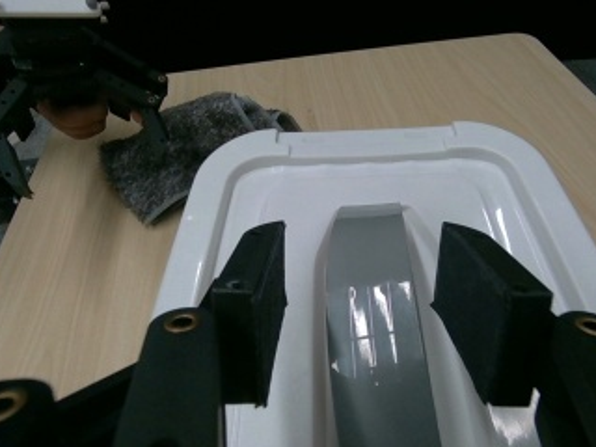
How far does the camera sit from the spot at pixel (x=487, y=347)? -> around 76 mm
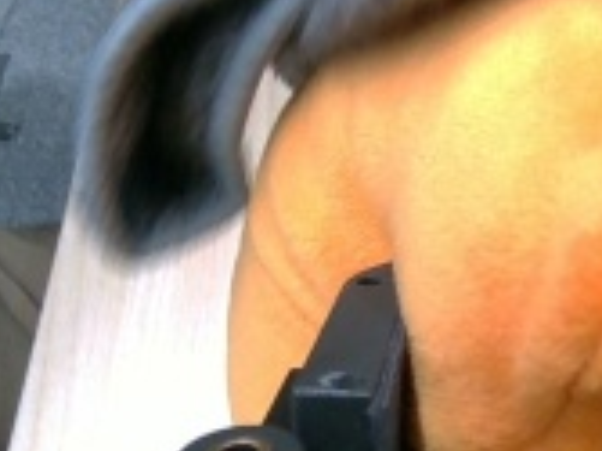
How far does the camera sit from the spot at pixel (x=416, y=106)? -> around 86 mm
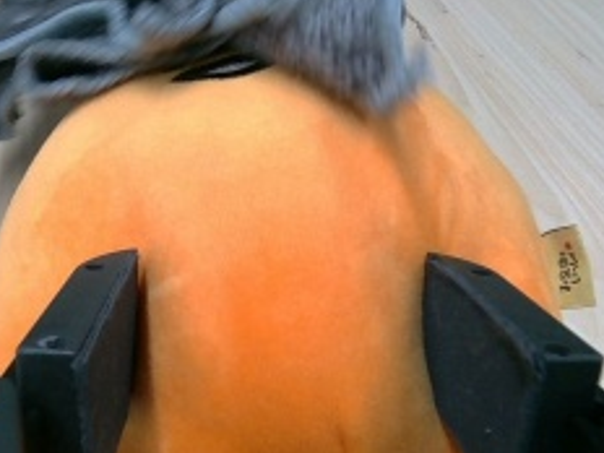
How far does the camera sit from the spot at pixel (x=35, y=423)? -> around 62 mm
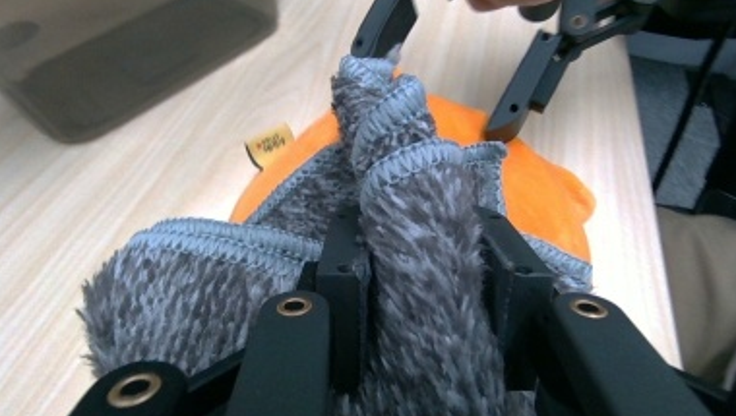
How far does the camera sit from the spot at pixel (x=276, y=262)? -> around 93 mm
